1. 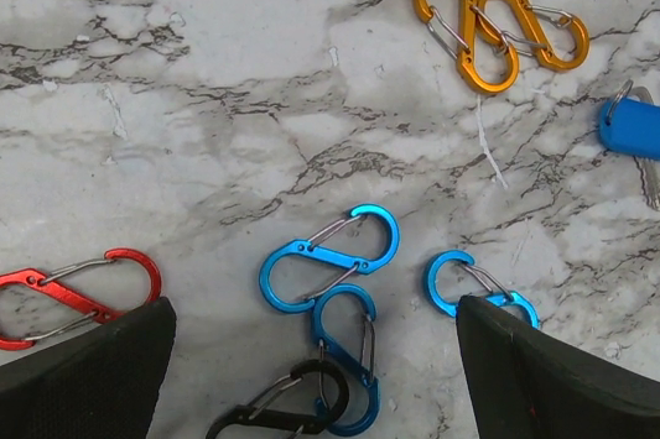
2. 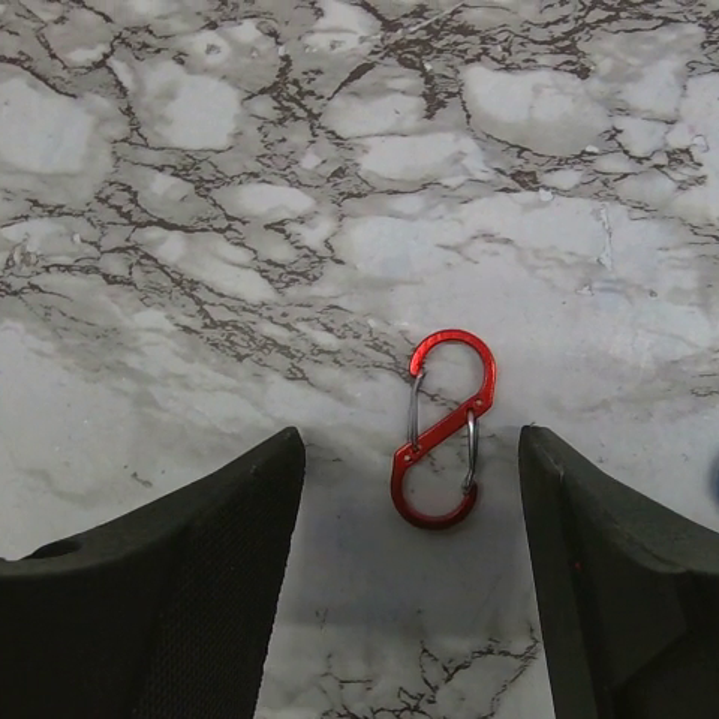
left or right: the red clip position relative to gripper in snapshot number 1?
Left.
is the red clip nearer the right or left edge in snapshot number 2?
Right.
